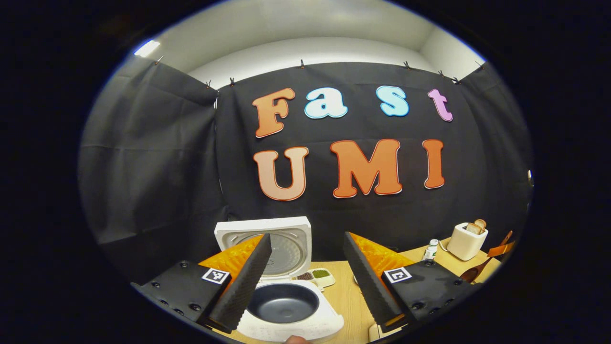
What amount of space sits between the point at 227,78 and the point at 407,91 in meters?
1.44

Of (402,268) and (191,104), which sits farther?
(191,104)

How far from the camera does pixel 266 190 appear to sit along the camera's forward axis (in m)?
0.85

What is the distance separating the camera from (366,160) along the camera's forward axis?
699 millimetres

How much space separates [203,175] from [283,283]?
2.594 ft

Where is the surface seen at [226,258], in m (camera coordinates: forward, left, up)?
(0.088, 0.061, -0.074)

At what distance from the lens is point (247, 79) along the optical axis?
2.975 feet

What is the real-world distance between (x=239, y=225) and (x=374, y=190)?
2.033ft

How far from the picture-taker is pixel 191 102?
68.7cm

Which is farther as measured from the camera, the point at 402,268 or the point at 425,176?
the point at 425,176

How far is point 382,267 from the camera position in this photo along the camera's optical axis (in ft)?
0.24

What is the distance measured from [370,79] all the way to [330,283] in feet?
4.01

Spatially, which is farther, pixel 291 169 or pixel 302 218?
pixel 291 169

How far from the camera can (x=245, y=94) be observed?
903 millimetres

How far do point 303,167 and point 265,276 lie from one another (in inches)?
23.40

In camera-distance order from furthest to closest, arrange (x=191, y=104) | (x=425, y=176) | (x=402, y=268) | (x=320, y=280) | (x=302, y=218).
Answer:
(x=191, y=104)
(x=425, y=176)
(x=320, y=280)
(x=302, y=218)
(x=402, y=268)

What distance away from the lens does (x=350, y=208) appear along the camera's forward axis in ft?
2.37

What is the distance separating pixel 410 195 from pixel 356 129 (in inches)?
18.59

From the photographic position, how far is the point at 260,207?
878mm

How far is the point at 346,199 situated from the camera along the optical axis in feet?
2.39

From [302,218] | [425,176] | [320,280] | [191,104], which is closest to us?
[302,218]

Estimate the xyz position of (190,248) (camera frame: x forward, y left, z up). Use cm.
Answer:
(54.3, 61.9, -45.5)

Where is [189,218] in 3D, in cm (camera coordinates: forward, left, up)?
(60.7, 62.2, -26.8)
